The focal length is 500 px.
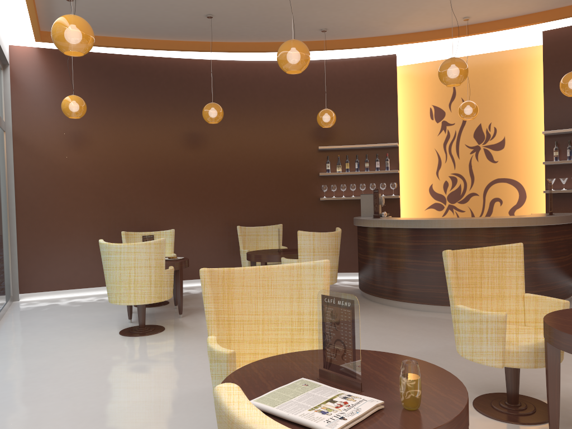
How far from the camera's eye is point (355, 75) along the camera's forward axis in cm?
851

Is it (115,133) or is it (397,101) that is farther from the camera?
(397,101)

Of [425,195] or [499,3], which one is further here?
[425,195]

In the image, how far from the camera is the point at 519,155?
326 inches

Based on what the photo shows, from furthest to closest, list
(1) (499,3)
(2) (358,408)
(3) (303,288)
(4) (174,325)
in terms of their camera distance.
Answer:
(1) (499,3)
(4) (174,325)
(3) (303,288)
(2) (358,408)

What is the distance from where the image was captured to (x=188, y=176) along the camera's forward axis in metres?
8.29

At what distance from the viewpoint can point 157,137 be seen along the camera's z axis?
8127mm

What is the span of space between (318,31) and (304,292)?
5938 millimetres

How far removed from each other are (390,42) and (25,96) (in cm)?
571

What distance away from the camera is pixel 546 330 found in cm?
255

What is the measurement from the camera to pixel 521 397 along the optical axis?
129 inches

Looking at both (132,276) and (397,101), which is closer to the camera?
(132,276)

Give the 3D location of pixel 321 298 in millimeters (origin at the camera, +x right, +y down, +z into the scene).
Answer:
(132, 313, 1846)

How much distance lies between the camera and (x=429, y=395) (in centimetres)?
166

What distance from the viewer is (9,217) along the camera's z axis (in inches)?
288

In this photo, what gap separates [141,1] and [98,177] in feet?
9.20

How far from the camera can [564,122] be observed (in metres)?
7.30

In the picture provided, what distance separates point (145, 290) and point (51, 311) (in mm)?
2308

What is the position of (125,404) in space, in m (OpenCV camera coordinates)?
(-1.09, 1.30, 3.37)

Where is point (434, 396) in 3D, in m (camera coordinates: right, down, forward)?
(0.50, 0.61, 1.66)

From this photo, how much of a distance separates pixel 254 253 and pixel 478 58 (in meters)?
5.25

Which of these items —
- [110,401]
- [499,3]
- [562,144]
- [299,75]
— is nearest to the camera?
[110,401]

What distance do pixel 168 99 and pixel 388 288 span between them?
15.5 feet
